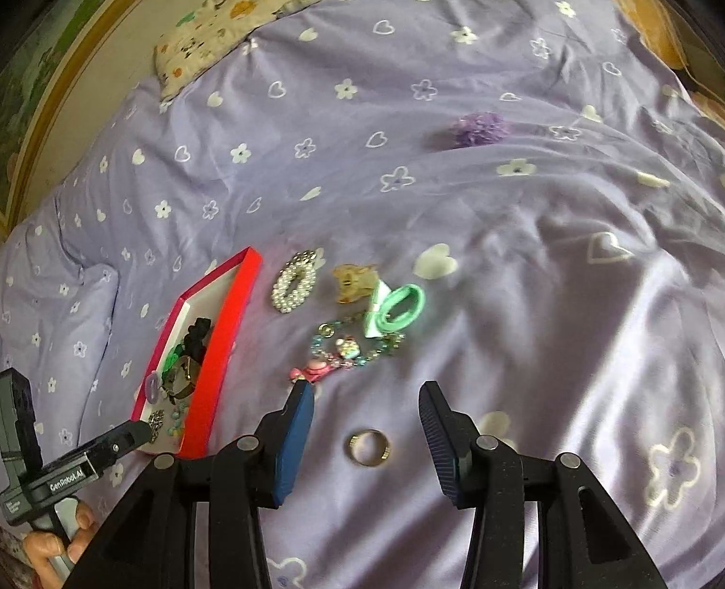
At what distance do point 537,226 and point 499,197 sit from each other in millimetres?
48

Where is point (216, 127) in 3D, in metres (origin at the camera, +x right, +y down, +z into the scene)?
(-0.305, -0.357, 0.492)

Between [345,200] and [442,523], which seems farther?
[345,200]

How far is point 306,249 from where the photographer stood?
34.6 centimetres

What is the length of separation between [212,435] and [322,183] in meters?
0.372

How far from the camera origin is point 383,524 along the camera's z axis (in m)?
0.116

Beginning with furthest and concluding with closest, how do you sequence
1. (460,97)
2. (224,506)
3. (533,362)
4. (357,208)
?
1. (460,97)
2. (357,208)
3. (533,362)
4. (224,506)

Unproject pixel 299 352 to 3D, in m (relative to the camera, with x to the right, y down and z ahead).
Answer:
(-0.054, 0.049, 0.244)

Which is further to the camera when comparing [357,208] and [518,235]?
[357,208]

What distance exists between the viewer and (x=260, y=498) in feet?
0.198

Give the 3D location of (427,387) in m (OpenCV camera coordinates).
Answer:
(0.025, 0.035, 0.106)

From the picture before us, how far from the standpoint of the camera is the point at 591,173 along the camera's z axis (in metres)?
0.196

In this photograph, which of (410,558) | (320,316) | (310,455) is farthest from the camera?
(320,316)

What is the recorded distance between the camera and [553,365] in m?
0.132

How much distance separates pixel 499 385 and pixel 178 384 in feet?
1.101

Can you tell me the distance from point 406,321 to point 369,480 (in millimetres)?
109

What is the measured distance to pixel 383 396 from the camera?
17.4 centimetres

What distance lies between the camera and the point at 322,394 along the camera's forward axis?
0.202 m

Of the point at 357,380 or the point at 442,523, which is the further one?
the point at 357,380

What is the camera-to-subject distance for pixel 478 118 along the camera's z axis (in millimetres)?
299

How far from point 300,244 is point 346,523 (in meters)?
0.309

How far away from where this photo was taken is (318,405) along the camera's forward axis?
19.6 cm

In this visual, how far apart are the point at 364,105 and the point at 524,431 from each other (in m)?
0.541
